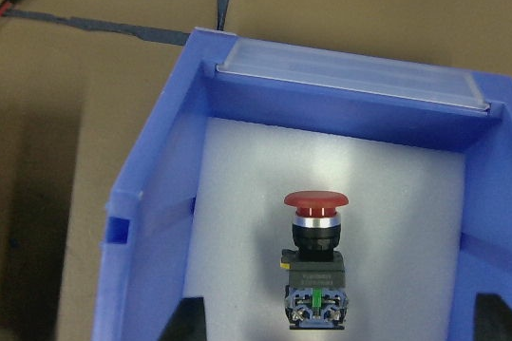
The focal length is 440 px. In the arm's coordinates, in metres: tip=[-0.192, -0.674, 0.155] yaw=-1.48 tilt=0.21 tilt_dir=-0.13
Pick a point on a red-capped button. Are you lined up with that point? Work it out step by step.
Red-capped button: at (314, 252)
Spot straight below the gripper: (319, 265)
Offset right in the image ~ -0.002 m
Offset up in the image ~ 0.007 m
Image right, in the arm's axes = (cos(yaw), sin(yaw)) = (cos(-1.48), sin(-1.48)) = (0.091, -0.996)
Image up, in the arm's axes = (-sin(yaw), cos(yaw)) = (0.996, 0.091)
Move = offset right * image right + offset up * image up = -0.002 * (0.091, -0.996) + 0.007 * (0.996, 0.091) = (0.007, 0.003) m
Goal = tip + move = (-0.192, -0.674) + (0.007, 0.003) = (-0.185, -0.671) m
Distance to move = sqrt(0.007**2 + 0.003**2) = 0.008 m
Lined up (within 0.02 m)? 0.008 < 0.02, so yes
